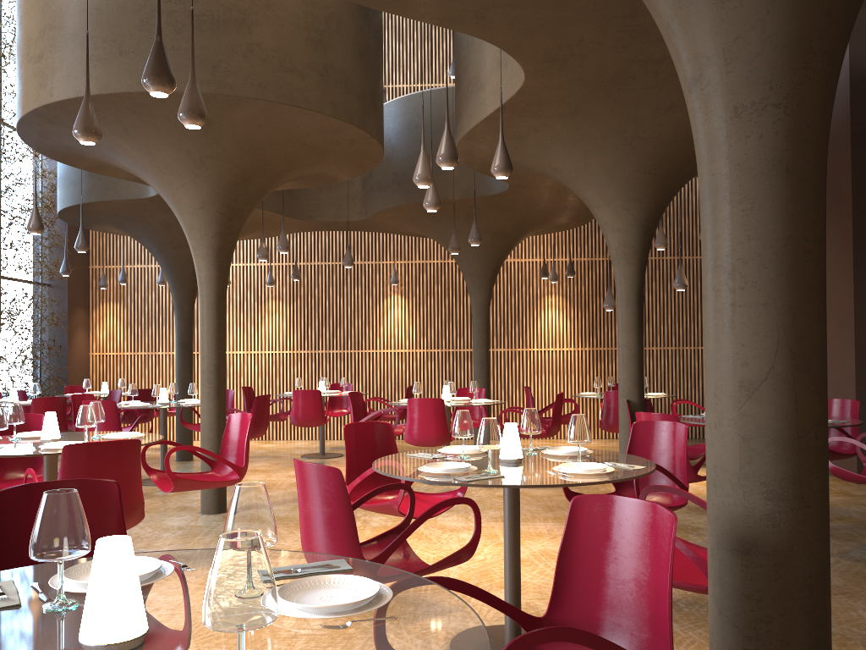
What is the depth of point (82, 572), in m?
2.146
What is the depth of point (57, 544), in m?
1.854
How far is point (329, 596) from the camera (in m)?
1.923
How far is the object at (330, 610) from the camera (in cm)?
193.7
